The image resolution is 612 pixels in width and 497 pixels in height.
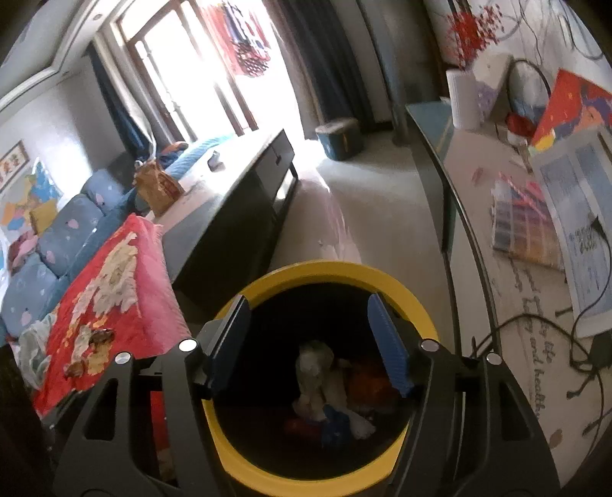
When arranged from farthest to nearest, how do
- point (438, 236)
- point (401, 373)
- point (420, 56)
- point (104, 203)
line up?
point (104, 203)
point (420, 56)
point (438, 236)
point (401, 373)

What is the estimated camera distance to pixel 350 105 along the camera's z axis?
159.8 centimetres

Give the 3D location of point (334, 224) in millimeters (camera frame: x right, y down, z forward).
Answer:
(138, -96, 1174)

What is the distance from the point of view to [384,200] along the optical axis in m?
1.165

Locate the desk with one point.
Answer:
[516, 268]

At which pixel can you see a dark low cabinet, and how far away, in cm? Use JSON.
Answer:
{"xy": [237, 203], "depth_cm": 88.1}

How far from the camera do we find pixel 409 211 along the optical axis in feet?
3.421

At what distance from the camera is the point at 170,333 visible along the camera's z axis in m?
0.292

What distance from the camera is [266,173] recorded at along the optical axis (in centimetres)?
114.8

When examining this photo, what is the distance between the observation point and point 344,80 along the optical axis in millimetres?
1449

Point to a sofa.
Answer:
(46,260)

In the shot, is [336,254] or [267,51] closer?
[336,254]

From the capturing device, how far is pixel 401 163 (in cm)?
136.1

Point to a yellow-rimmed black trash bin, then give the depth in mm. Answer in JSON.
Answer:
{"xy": [325, 270], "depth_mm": 284}

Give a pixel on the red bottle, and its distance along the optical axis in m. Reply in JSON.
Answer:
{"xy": [369, 377], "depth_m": 0.326}

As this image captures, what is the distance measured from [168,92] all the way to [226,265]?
256.0 cm

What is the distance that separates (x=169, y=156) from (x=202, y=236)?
1901mm

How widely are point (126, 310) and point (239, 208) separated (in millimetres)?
672

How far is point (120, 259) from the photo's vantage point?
40.6 centimetres

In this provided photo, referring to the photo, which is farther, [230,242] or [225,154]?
[225,154]

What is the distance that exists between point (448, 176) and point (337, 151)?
1.255m

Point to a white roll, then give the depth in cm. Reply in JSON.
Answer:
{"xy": [461, 98], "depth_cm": 50.6}

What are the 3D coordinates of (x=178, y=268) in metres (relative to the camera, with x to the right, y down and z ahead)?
(-0.356, 0.069, 0.587)
